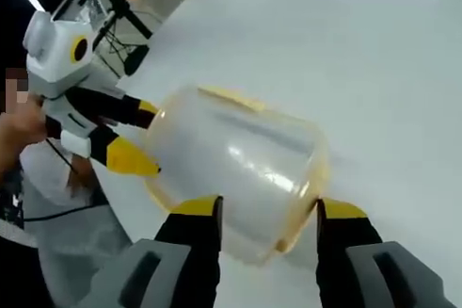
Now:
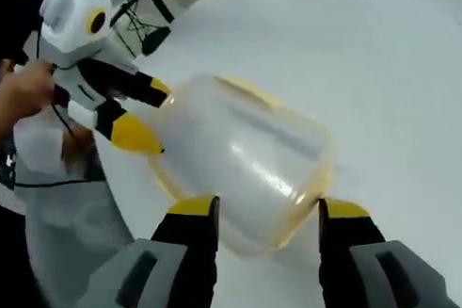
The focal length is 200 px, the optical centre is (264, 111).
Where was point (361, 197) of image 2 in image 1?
[358, 188]
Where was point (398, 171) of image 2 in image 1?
[392, 157]
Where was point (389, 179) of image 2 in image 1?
[384, 166]
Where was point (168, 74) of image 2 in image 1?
[153, 92]
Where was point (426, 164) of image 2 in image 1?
[421, 145]
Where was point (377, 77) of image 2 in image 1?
[359, 64]
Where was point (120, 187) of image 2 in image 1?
[123, 210]
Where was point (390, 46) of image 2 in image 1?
[369, 30]
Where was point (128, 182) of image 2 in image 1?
[129, 204]
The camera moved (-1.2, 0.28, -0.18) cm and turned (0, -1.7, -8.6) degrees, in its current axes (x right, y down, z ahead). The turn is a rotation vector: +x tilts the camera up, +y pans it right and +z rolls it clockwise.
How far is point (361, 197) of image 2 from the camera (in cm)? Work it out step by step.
Match in image 1: (358, 188)
Lens distortion: too large to triangulate
Depth ≈ 16.0 cm
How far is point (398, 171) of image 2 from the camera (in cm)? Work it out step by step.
Match in image 1: (392, 157)
Lens distortion: too large to triangulate
Depth ≈ 15.9 cm
